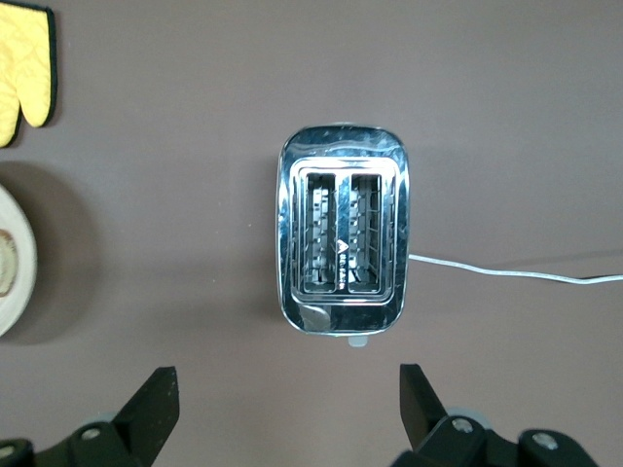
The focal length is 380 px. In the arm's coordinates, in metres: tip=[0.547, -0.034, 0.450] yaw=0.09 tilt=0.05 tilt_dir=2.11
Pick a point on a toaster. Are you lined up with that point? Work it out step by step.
Toaster: pixel (344, 243)
Where the gripper would land: (308, 268)
Offset right in the image ≈ 0.042 m
Offset up in the image ≈ 0.030 m
Image right, in the arm's axes = (cos(yaw), sin(yaw)) = (cos(0.09), sin(0.09)) = (0.996, 0.090)
Image up, in the arm's axes = (-sin(yaw), cos(yaw)) = (-0.090, 0.996)
Move = offset right × image right + offset up × image up = 0.042 × (0.996, 0.090) + 0.030 × (-0.090, 0.996) = (0.039, 0.034) m
New position = tip + move = (0.547, -0.034) + (0.039, 0.034) = (0.586, 0.000) m
Distance to move = √(0.039² + 0.034²) = 0.052 m
Lined up (within 0.02 m)? 0.052 ≥ 0.02, so no
